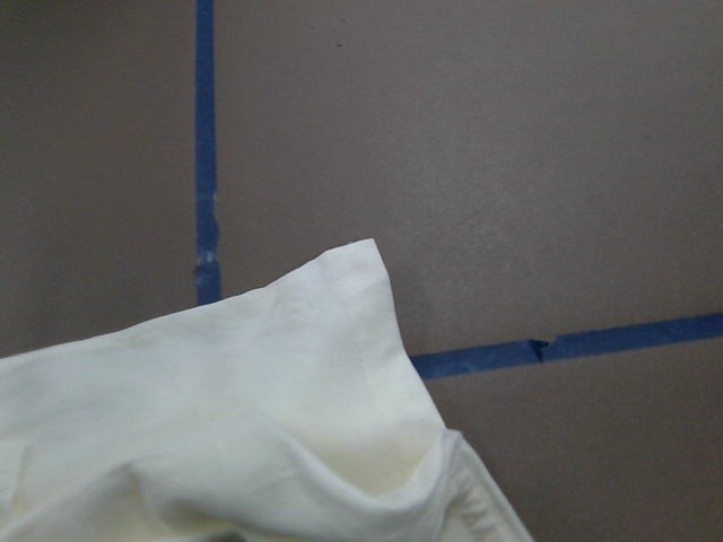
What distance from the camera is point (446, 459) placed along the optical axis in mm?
184

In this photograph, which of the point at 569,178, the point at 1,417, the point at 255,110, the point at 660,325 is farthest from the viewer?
the point at 255,110

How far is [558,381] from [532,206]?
8.2cm

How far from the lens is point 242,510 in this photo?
0.565ft

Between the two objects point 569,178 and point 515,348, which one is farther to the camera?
point 569,178

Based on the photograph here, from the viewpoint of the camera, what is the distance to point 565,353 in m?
0.21

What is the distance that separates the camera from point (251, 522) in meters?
0.17

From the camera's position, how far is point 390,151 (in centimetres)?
25.5

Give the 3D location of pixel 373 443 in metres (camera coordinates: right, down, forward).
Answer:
(0.004, 0.061, 0.184)

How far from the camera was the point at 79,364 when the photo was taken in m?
0.20

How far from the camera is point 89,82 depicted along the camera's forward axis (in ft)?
0.91

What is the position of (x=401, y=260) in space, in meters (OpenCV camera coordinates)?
(0.017, -0.004, 0.225)

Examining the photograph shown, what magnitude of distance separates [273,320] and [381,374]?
0.05 m

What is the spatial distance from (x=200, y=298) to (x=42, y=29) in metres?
0.21

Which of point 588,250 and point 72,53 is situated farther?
point 72,53

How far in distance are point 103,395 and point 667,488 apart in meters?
0.20

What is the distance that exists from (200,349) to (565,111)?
211 millimetres

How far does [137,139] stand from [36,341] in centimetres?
10.8

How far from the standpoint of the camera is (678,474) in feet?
0.61

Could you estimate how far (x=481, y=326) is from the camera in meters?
0.21

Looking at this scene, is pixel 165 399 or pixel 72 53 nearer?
pixel 165 399

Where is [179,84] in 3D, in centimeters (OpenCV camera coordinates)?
(-9.7, -9.8, 27.6)

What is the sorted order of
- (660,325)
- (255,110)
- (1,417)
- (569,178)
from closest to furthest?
(1,417), (660,325), (569,178), (255,110)
